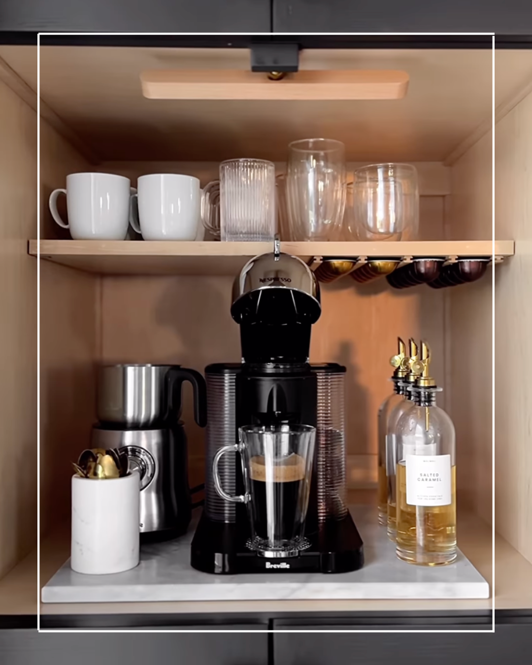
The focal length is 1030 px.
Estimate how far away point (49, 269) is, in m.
1.185
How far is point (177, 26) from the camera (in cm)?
97.4
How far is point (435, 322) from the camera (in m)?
1.396
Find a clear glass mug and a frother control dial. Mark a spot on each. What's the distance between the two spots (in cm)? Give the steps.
Clear glass mug: at (274, 484), depth ≈ 103.9 cm
Frother control dial: at (141, 464), depth ≈ 114.6 cm
Difference across the image ≈ 14.7 cm
Depth difference = 114.6 − 103.9 = 10.7 cm
Straight-line distance = √(difference across the image² + depth difference²) = √(14.7² + 10.7²) = 18.2 cm
